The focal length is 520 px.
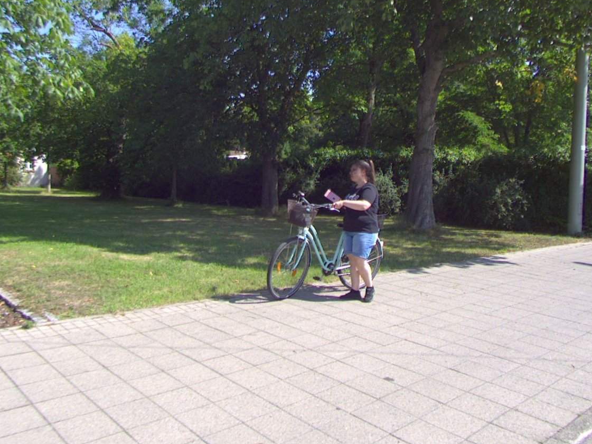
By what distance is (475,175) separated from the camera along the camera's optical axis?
56.2 feet

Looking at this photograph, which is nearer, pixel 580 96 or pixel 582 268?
pixel 582 268

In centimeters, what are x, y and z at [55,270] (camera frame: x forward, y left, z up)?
(662, 313, -61)

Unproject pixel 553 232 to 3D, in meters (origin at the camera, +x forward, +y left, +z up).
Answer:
(14.89, -6.95, -0.24)

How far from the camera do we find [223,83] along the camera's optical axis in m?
13.9

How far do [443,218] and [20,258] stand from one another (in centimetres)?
1333

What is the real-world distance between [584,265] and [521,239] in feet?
12.5

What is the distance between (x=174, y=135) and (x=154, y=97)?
2.18 m

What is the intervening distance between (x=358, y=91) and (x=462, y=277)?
13579 mm

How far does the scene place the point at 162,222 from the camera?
44.9 ft

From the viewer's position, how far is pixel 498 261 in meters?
9.33

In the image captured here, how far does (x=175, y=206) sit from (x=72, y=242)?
40.8ft

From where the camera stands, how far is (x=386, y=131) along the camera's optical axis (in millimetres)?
33832

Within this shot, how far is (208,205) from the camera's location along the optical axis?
75.8ft

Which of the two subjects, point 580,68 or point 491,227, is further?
point 491,227

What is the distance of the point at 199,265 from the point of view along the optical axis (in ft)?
24.8

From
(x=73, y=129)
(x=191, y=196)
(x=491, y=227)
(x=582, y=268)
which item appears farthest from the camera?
(x=191, y=196)

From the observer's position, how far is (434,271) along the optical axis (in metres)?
8.08

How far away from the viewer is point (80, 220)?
13.7m

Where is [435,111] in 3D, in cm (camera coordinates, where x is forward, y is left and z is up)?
(2732, -714, 551)

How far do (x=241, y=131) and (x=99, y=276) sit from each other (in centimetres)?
994

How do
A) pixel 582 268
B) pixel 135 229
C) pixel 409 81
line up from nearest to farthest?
pixel 582 268 < pixel 135 229 < pixel 409 81
